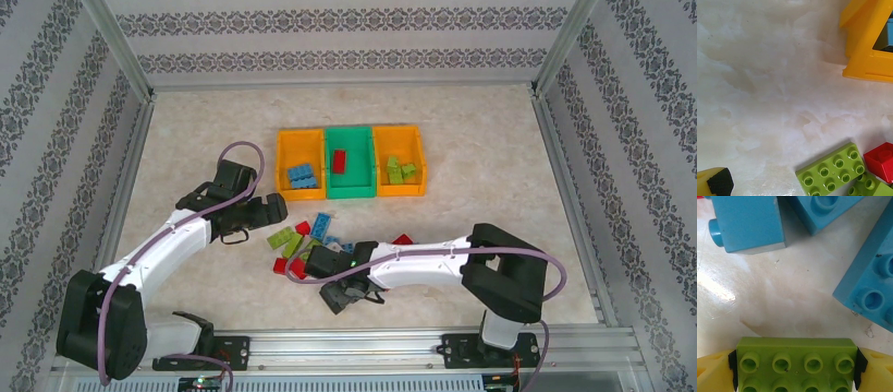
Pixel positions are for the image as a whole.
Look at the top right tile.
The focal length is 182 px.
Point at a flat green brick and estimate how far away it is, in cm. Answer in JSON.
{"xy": [830, 172], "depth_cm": 16.9}
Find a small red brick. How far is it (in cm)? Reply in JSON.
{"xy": [888, 161], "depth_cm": 16.1}
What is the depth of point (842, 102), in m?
0.180
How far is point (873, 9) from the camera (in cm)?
11.3
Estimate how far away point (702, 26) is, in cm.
14.4
